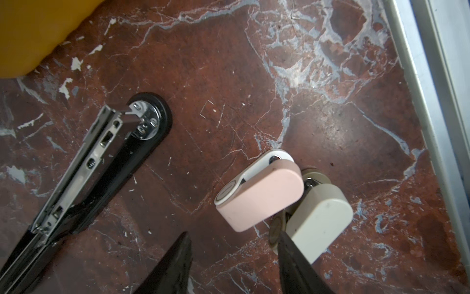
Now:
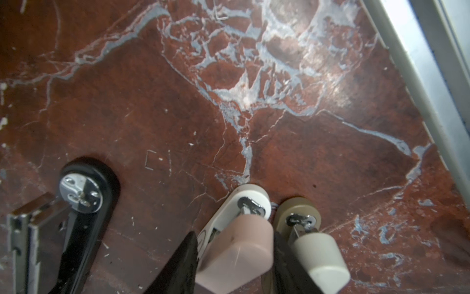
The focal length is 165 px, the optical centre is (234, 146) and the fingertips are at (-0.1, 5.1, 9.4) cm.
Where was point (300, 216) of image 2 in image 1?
[315, 182]
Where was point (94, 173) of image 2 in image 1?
[160, 105]
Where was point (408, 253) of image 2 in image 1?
[396, 247]
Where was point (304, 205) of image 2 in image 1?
[321, 173]
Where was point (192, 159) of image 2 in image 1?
[240, 116]
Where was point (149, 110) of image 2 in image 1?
[220, 68]
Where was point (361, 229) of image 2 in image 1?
[361, 214]
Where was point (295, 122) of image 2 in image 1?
[328, 106]
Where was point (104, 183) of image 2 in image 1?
[164, 116]
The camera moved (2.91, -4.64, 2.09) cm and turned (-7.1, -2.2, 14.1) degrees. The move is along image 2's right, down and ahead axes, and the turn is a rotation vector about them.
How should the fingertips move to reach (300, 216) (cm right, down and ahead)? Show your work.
Same point in image 1: (315, 182)
Lens distortion: small
With the camera's turn undone = (315, 182) rotated by (7.1, 2.2, -14.1) degrees = (326, 140)
Disparity in y = 140 - 216 = -76 px
Pixels from centre = 140 - 146 = -6 px
Depth = (focal length * move down - pixels from centre * move ahead) / disparity = (165 * (-4.64) - (-6) * 2.09) / (-76) = (-765.6 - (-12.54)) / (-76) = -753.06 / (-76) = 9.9 cm
Right of the camera ≈ 4.0 cm
Down from the camera ≈ 3.9 cm
From the fingertips = (right, down, depth) - fingertips = (4.0, 3.9, 9.9) - (-0.1, 5.1, 9.4) = (4.1, -1.2, 0.5) cm
Between the fingers? maybe
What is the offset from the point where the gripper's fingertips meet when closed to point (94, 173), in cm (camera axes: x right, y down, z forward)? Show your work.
Same point in image 1: (160, 105)
Lens distortion: small
With the camera's turn undone = (160, 105) rotated by (7.1, 2.2, -14.1) degrees = (155, 103)
Disparity in y = 103 - 173 = -70 px
Pixels from centre = 103 - 146 = -43 px
Depth = (focal length * move down - pixels from centre * move ahead) / disparity = (165 * (-4.64) - (-43) * 2.09) / (-70) = (-765.6 - (-89.87)) / (-70) = -675.73 / (-70) = 9.7 cm
Right of the camera = (x - centre x) * depth / focal length = (94 - 234) * 9.7 / 165 = -8.2 cm
Down from the camera = (y - centre y) * depth / focal length = (173 - 146) * 9.7 / 165 = 1.6 cm
From the fingertips = (right, down, depth) - fingertips = (-8.2, 1.6, 9.7) - (-0.1, 5.1, 9.4) = (-8.1, -3.5, 0.3) cm
Between the fingers? no
